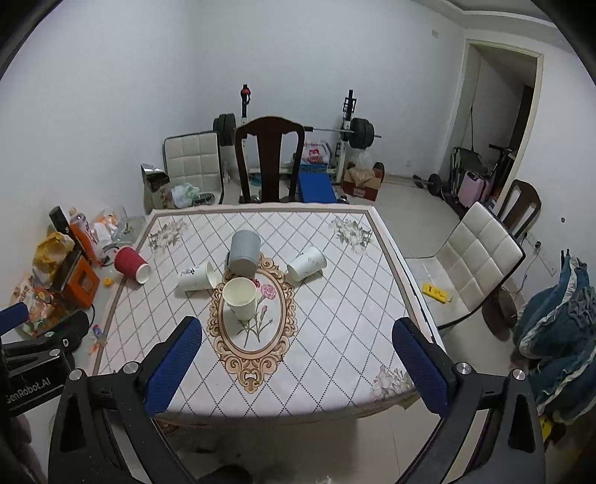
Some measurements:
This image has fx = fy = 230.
Between point <295, 373> and point <264, 188>, the one lying at greater depth is point <264, 188>.
Point <234, 106> is more remote from the camera than point <197, 152> by 0.6 m.
In this image, the depth of point <440, 286> is roughly 1.0 m.
The camera is separated from point <402, 392> by 0.4 m.
In this image, the depth of point <417, 107> is roughly 2.0 m.
